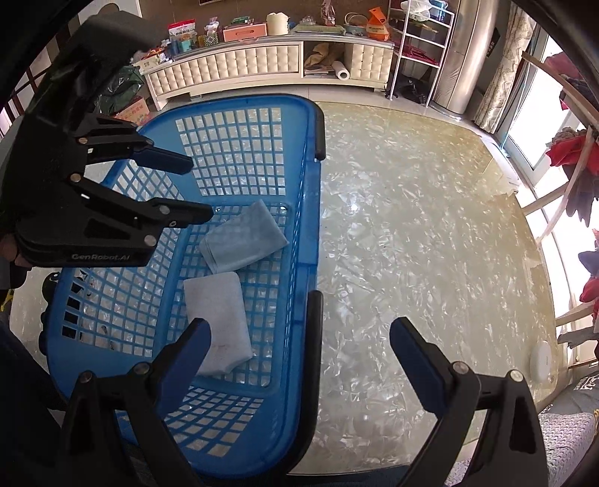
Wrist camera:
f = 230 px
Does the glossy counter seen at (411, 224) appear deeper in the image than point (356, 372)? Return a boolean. True
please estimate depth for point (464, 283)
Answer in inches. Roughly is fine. 9 in.
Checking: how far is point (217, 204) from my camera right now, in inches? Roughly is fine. 11 in.
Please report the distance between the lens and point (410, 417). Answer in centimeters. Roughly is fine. 16 cm.
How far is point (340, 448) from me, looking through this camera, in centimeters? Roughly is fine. 15 cm.
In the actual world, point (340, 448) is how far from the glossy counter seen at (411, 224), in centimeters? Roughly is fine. 26 cm.
